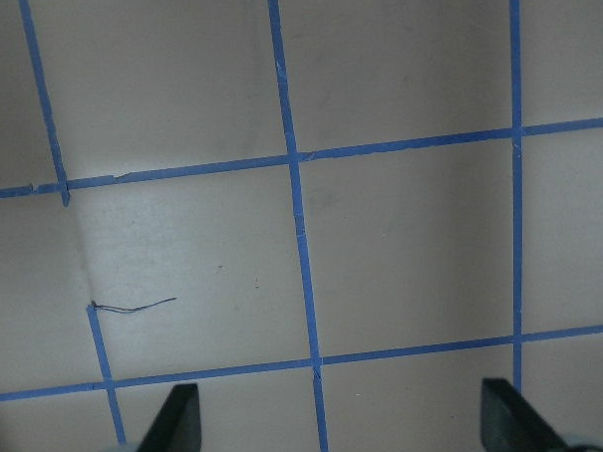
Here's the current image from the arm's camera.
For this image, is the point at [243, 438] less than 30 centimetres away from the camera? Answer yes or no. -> No.
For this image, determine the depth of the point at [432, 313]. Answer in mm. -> 535 millimetres.
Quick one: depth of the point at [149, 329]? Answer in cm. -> 53.5 centimetres.
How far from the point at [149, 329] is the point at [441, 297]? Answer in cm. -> 33.7 centimetres.
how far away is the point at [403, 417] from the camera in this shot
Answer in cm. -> 56.6 centimetres.
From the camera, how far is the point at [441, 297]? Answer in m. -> 0.530 metres.
